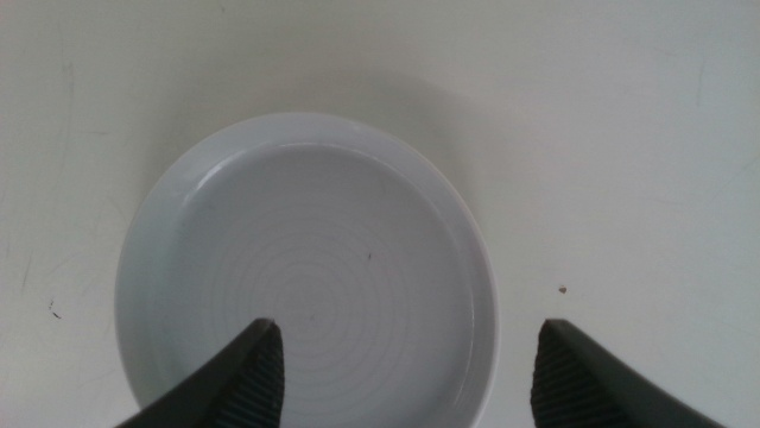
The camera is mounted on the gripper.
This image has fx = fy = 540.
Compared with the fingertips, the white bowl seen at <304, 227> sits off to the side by 4.3 centimetres left.
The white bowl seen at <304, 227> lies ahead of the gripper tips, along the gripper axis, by 13.5 centimetres.
